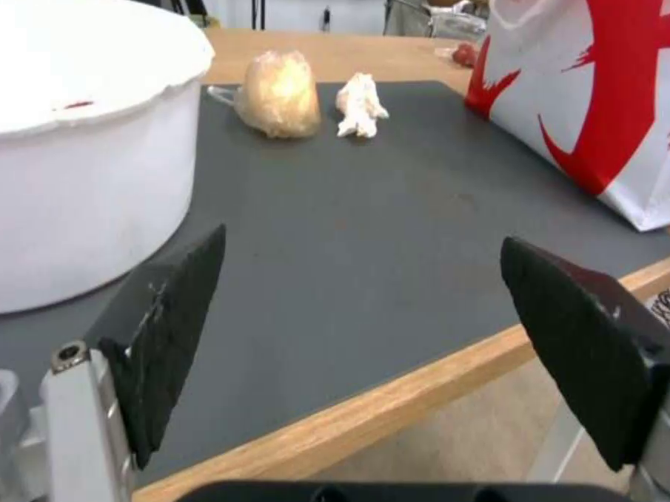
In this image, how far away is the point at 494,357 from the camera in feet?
0.762

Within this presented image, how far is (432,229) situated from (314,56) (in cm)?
42.4

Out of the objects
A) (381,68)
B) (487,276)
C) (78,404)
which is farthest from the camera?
(381,68)

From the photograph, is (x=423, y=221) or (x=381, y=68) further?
(x=381, y=68)

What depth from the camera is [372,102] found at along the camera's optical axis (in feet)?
1.396

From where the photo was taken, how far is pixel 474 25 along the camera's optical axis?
2.613 ft

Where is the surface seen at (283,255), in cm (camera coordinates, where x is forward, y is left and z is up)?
(26.6, 3.8, -0.2)

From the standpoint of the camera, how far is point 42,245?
181 millimetres

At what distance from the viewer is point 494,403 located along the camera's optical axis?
115.3cm

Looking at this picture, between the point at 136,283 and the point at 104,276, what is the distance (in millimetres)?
150

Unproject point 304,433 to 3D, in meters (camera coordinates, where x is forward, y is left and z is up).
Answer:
(0.181, 0.015, -0.069)

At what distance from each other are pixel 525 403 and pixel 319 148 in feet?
3.616

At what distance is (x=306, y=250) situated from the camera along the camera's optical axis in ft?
0.897

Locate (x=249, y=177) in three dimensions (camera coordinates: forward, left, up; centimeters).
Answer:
(33.1, 7.9, 5.1)

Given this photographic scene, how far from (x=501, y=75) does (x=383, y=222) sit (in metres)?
0.280

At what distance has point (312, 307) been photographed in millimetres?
236

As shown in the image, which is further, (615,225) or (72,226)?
(615,225)

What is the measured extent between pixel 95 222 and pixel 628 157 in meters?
0.450

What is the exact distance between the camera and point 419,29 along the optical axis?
7.127 ft

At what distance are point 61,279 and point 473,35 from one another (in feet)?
2.740

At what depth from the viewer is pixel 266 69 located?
1.180 ft

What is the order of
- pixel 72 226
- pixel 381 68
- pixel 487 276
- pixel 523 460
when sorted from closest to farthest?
pixel 72 226
pixel 487 276
pixel 381 68
pixel 523 460
